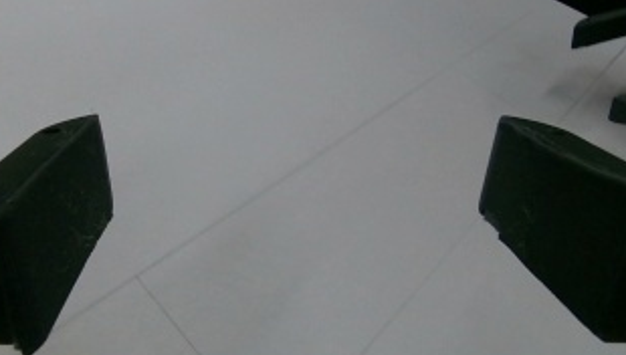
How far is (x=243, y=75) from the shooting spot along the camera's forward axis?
0.300 metres

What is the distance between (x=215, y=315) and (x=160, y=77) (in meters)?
0.164

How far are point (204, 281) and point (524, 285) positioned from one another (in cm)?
17.3

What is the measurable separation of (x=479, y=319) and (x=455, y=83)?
201mm

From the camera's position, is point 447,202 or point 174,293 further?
point 447,202

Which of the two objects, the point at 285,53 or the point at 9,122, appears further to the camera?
the point at 285,53

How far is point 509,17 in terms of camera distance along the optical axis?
1.545ft

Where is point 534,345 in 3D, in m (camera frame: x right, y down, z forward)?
(0.108, 0.083, 0.228)

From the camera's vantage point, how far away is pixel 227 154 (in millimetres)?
251

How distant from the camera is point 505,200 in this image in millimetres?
94

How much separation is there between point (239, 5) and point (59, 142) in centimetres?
31.1

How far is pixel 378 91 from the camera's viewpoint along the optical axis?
1.074 ft

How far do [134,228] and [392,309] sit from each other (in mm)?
131

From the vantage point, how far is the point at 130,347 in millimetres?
171

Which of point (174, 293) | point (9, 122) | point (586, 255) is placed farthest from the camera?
point (9, 122)

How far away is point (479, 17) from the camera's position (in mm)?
453

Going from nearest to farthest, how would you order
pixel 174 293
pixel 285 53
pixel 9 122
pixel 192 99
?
pixel 174 293
pixel 9 122
pixel 192 99
pixel 285 53

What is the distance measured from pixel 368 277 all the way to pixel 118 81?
0.191m

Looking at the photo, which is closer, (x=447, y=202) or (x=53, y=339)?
(x=53, y=339)

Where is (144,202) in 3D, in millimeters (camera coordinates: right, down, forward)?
(-86, 13, 215)

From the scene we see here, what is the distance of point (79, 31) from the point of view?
0.285m

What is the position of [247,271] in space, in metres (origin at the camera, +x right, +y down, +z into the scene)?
(-0.032, 0.045, 0.207)

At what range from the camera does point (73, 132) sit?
0.080 meters
